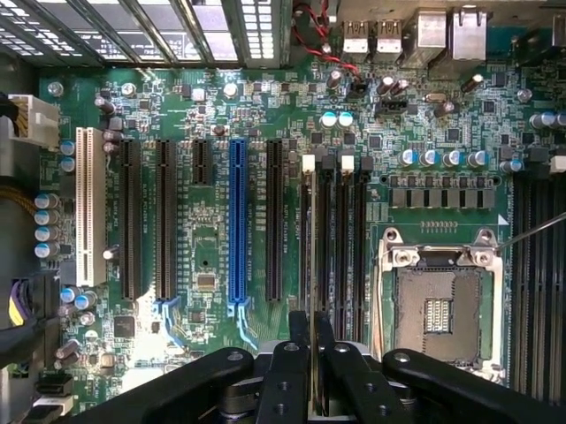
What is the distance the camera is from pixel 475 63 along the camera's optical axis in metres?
0.175

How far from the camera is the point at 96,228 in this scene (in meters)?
0.188

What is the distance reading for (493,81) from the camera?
20.0 centimetres

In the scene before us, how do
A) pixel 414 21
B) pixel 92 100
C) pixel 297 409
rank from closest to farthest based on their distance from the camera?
pixel 297 409 → pixel 414 21 → pixel 92 100

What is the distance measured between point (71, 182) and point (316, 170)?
0.138m

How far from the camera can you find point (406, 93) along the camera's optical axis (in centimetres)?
19.9

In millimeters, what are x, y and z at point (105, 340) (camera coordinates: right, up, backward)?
(-103, -73, -201)

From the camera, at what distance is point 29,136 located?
175 mm

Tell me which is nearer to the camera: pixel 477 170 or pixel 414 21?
pixel 414 21

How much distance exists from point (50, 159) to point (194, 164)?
0.085 m

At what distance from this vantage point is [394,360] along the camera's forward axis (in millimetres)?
100

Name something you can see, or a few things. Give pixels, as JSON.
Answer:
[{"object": "thin ram", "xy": [312, 264]}]

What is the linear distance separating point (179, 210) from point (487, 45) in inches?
7.73

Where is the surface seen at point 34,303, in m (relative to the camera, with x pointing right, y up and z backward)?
(-0.128, -0.045, -0.178)

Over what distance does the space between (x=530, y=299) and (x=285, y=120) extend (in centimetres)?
17.7

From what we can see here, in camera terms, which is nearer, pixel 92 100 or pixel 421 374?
pixel 421 374

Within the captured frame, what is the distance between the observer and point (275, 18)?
14.6cm

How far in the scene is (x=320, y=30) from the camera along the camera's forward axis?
0.163 meters
